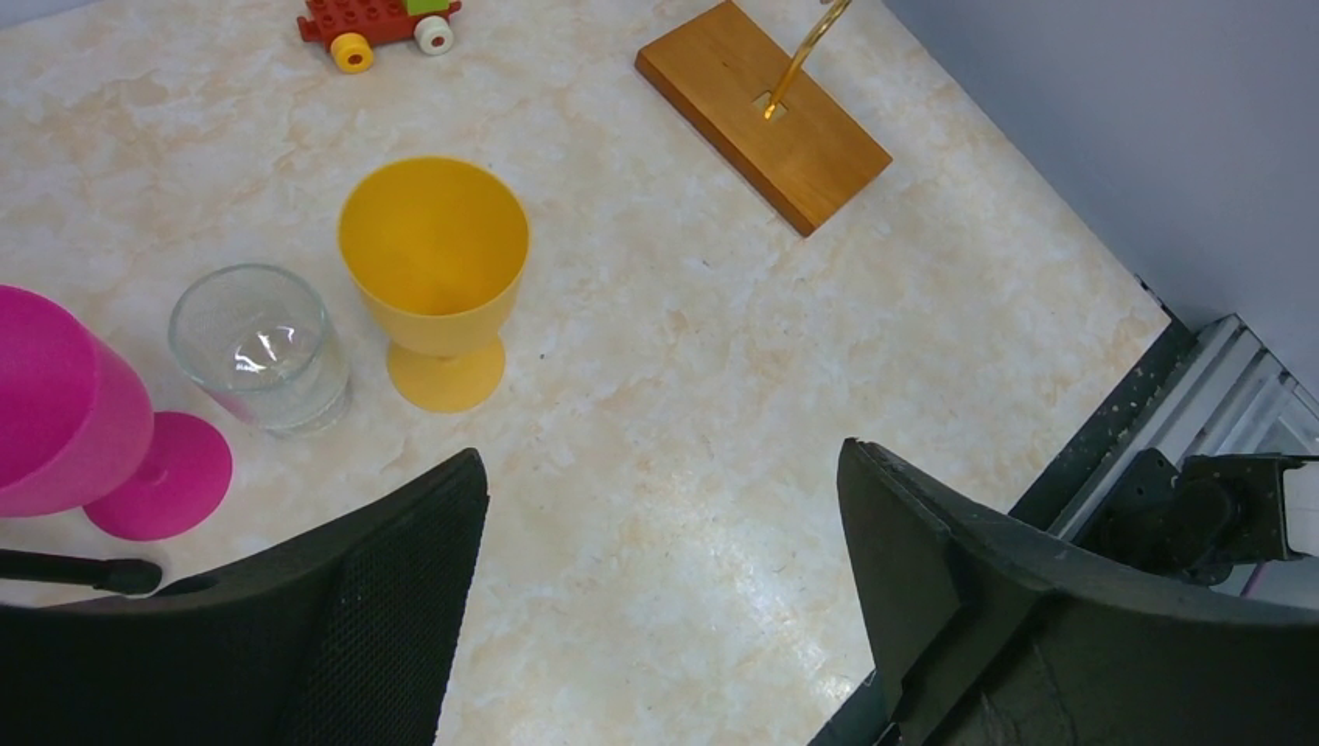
Input: To crop the pink cup at pixel column 112, row 459 out of the photo while keeping the yellow cup at pixel column 433, row 221, which edge should you trim from: top or bottom?
Output: bottom
Input: Which way must the camera pan, right or left, for the yellow cup at pixel column 433, row 221 to arrive at the middle of the frame?
Output: left
Input: Turning the picture 90 degrees clockwise into portrait, which half would hold the pink cup at pixel column 112, row 459, the bottom or top?
Output: top
Input: If a detector's box for the pink cup at pixel column 112, row 459 landed squarely on the yellow cup at pixel column 433, row 221, is the box displaced to the left or right of where it belongs?
Output: right
